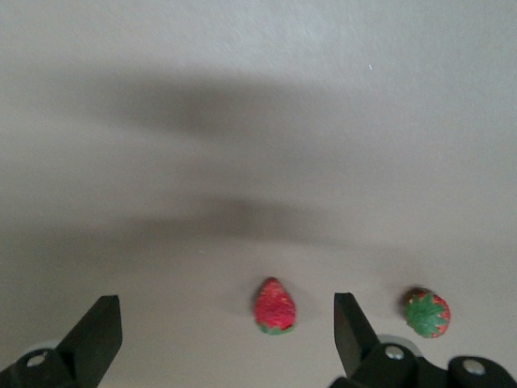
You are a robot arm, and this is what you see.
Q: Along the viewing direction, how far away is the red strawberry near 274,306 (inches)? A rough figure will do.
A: 10 in
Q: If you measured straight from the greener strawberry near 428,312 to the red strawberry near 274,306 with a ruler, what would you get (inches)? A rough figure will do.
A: 4 in
